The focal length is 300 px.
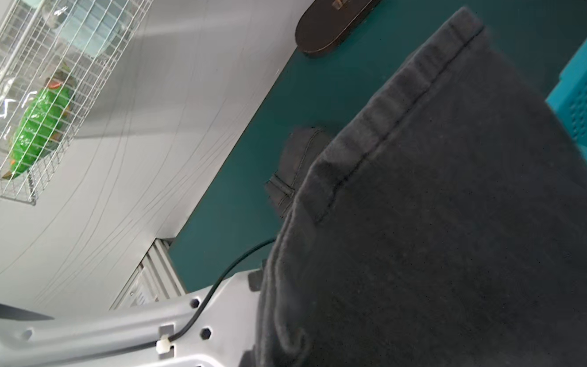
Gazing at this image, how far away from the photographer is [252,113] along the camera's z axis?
71.6cm

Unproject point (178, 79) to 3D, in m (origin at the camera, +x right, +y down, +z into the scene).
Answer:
(-0.226, -0.188, 0.569)

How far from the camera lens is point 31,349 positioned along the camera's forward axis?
0.132m

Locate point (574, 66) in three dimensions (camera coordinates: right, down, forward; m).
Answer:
(0.269, -0.104, 0.326)

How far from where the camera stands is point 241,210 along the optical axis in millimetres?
598

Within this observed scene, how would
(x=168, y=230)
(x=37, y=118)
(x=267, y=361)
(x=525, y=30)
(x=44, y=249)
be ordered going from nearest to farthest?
(x=267, y=361)
(x=37, y=118)
(x=525, y=30)
(x=44, y=249)
(x=168, y=230)

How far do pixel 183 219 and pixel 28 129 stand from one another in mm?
430

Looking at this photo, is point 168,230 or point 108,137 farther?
point 168,230

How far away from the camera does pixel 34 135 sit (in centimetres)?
32.6

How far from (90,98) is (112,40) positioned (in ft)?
0.237

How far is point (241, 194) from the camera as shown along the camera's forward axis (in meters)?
0.612

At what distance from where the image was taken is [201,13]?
1.781ft

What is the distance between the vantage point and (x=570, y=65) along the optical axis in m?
0.328

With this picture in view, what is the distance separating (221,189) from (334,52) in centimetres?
34.8

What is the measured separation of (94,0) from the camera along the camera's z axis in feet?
1.016

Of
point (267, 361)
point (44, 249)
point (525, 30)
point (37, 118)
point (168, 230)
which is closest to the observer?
point (267, 361)

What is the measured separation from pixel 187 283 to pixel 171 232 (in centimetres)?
16.9

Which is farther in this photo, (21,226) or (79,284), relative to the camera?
(79,284)

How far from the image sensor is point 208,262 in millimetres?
593

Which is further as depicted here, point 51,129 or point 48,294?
point 48,294

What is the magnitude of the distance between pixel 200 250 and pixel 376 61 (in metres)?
0.483

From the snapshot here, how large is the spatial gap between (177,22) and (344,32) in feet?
1.027

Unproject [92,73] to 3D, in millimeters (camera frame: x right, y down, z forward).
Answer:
(-246, -124, 345)
